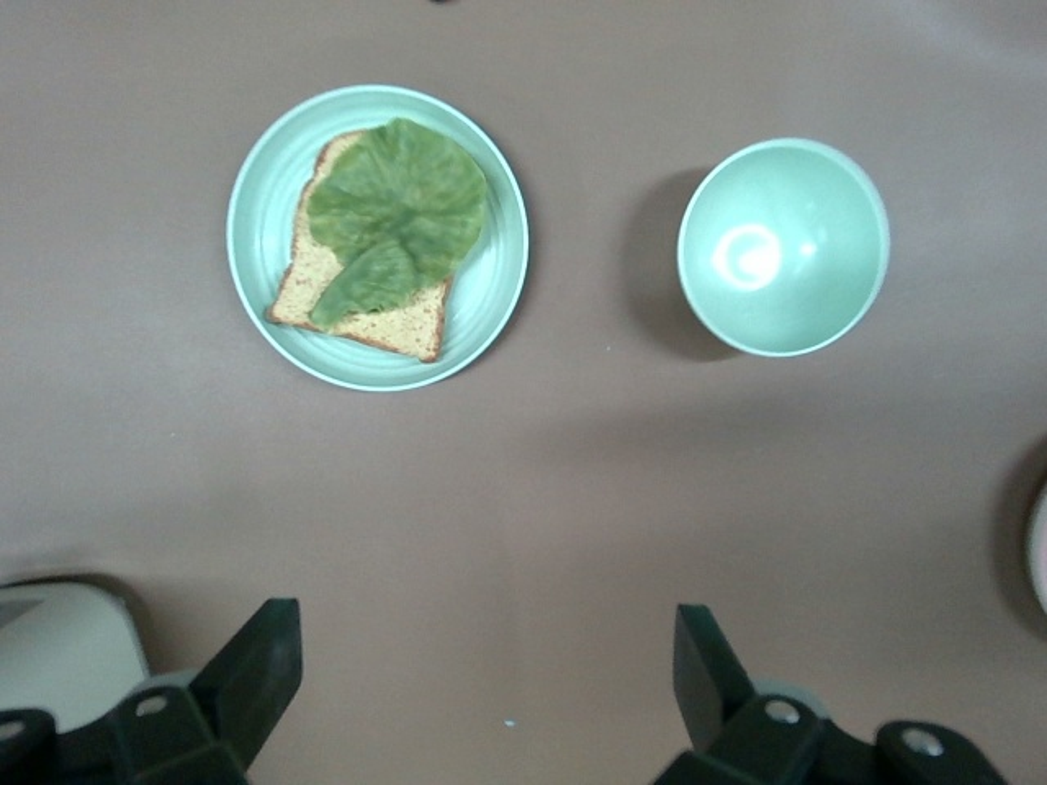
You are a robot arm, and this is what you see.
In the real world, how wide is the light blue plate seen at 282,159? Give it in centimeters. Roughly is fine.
20cm
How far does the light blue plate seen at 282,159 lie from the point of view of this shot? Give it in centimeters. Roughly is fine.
42cm
